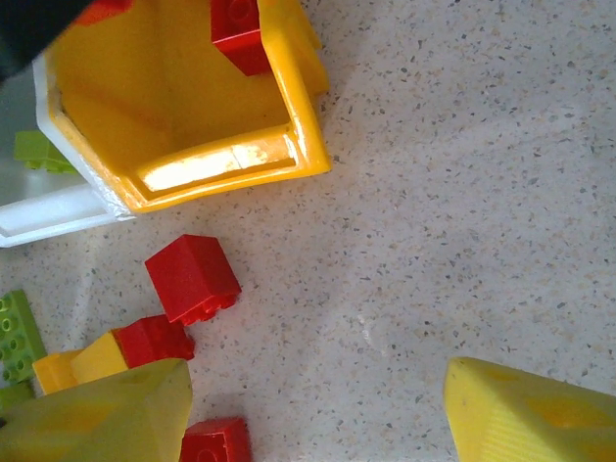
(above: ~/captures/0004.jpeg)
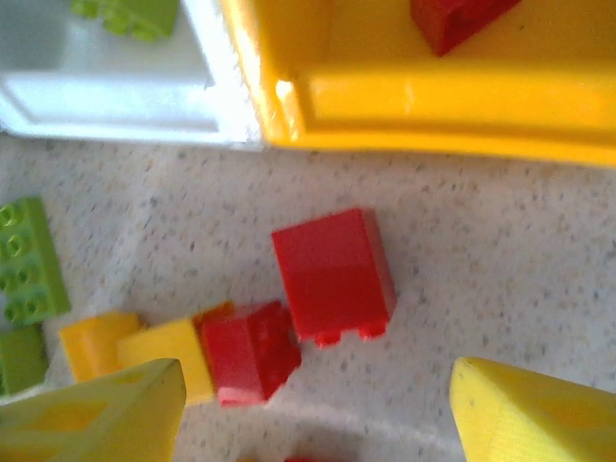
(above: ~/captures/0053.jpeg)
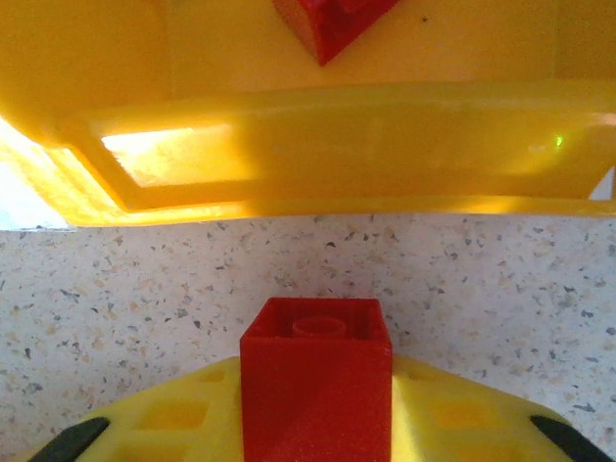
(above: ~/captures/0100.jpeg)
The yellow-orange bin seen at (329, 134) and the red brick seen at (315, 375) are 46 mm apart.
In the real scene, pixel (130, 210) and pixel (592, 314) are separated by 117 mm, point to point.
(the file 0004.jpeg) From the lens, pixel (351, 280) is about 207 mm away.
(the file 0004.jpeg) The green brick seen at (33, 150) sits 251 mm from the camera.
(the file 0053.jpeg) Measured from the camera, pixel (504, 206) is 136 mm away.
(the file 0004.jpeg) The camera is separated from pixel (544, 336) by 174 mm.
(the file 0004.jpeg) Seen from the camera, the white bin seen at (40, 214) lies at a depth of 238 mm.
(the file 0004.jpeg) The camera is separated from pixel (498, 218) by 185 mm.
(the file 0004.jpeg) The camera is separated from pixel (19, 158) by 255 mm.
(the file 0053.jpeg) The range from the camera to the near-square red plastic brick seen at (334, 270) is 124 mm.
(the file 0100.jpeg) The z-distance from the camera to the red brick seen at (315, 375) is 75 mm.
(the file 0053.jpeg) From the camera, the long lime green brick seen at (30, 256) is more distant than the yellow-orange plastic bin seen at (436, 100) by 92 mm.
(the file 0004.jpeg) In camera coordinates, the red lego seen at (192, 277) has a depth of 205 mm.
